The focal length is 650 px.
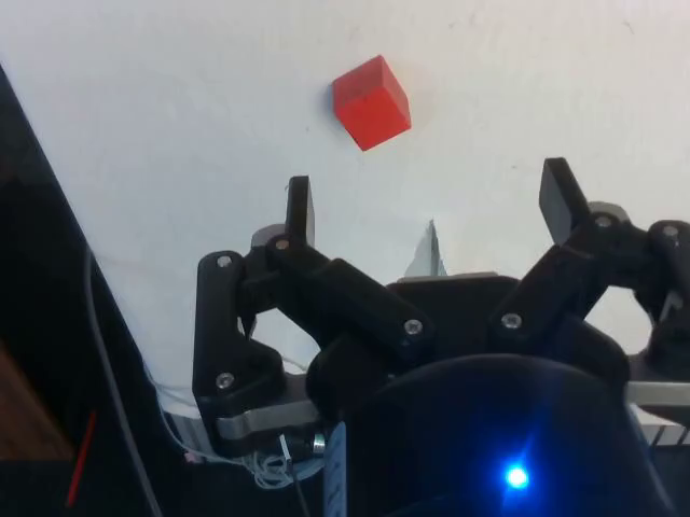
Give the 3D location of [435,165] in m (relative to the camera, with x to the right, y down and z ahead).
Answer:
(0.087, -0.104, 0.649)

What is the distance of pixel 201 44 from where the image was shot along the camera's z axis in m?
0.557

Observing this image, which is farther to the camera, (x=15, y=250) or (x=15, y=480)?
(x=15, y=250)

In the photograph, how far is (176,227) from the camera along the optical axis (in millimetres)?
707

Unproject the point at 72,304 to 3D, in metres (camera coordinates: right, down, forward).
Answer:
(-0.503, 0.062, 1.212)

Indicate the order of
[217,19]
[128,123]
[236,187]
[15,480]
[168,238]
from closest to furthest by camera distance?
1. [217,19]
2. [128,123]
3. [236,187]
4. [168,238]
5. [15,480]

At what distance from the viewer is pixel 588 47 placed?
562 millimetres

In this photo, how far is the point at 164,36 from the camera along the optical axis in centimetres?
55.1

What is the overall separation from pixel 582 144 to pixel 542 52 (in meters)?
0.112

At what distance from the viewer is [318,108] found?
1.970ft

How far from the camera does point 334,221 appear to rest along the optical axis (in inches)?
27.55

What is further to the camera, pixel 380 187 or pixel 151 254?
pixel 151 254

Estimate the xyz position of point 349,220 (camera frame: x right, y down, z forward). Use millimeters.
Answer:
(3, -54, 700)

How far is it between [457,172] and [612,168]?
15.3cm

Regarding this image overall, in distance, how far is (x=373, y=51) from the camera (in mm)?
561

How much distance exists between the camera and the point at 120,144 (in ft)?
2.063

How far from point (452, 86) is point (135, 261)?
39.8 centimetres

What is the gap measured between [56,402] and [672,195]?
3.172 feet

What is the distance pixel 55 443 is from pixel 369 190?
0.739 m

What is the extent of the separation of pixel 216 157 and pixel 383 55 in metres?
0.191

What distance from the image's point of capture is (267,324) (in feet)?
2.707

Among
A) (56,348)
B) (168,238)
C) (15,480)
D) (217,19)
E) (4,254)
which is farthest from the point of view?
(4,254)

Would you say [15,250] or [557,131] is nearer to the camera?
[557,131]
